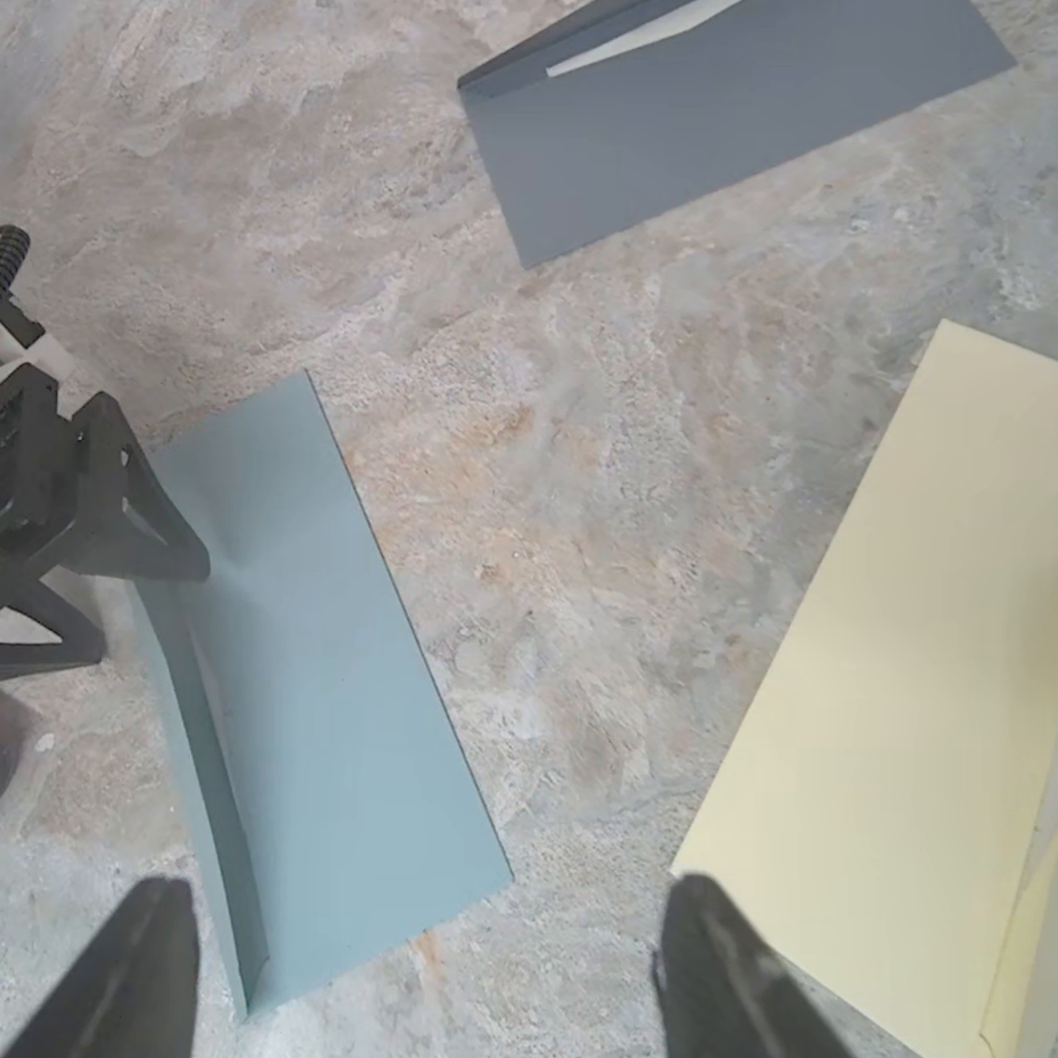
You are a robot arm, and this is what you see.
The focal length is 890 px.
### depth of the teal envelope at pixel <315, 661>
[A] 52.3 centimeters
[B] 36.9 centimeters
[B]

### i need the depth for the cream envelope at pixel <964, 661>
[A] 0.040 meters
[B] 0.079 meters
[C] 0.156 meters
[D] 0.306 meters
[D]

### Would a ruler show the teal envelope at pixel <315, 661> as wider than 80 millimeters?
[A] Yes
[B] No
[A]

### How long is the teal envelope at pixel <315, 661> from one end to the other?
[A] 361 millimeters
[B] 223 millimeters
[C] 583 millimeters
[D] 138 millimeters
[B]

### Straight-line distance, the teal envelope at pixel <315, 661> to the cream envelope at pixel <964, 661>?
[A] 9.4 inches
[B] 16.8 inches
[A]

